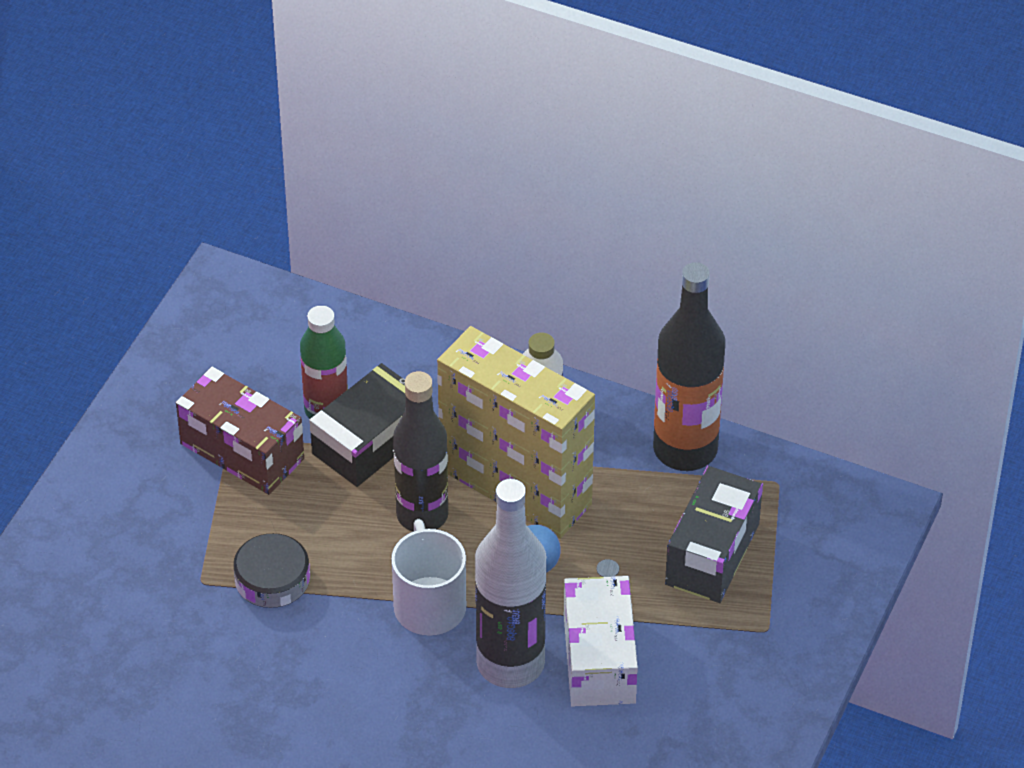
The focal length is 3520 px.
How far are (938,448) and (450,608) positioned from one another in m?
0.786

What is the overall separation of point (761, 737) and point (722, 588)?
0.189 metres

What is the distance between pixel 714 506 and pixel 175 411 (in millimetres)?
659

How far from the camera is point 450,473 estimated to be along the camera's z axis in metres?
4.062

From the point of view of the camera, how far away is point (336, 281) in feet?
15.253

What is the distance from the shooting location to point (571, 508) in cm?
399.2

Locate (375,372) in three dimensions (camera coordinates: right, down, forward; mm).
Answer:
(-159, -13, 4086)

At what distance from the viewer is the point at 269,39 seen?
5687 millimetres

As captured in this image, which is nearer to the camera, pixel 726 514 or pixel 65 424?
pixel 726 514

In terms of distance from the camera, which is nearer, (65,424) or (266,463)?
(266,463)

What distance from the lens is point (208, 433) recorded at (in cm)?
404.0

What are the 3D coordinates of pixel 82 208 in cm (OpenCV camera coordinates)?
(-66.5, -27.2, 544.4)

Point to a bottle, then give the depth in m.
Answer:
[689,379], 3.950 m

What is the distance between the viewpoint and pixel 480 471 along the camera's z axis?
4.019 meters

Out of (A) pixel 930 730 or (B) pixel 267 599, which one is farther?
(A) pixel 930 730

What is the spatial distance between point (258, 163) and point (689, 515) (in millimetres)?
1752

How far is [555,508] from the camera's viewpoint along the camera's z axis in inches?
156.34

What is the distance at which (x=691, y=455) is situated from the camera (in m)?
4.053
